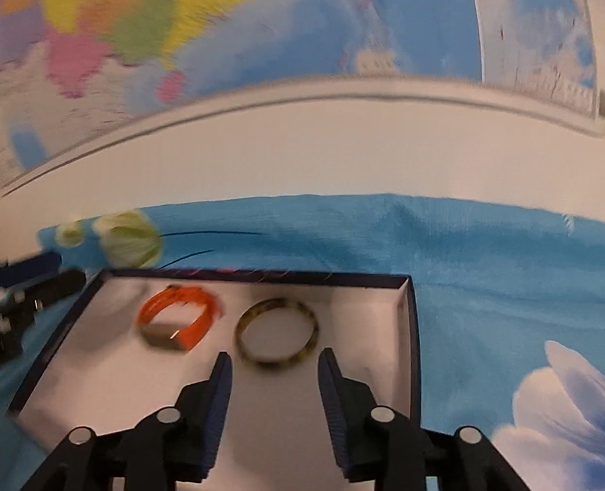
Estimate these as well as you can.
Q: Report the depth value at the blue flowered cloth seen at 515,279.
A: 22.5 centimetres
Q: Report the depth value at the spot at pixel 209,125.
A: 26.4 centimetres
Q: Report the depth value at the spot at pixel 454,171.
A: 24.3 centimetres
Q: Report the depth value at the spot at pixel 447,401.
A: 15.1 centimetres
Q: Report the depth value at the spot at pixel 504,275.
A: 23.3 centimetres
Q: Report the depth value at the spot at pixel 402,346.
A: 18.2 centimetres
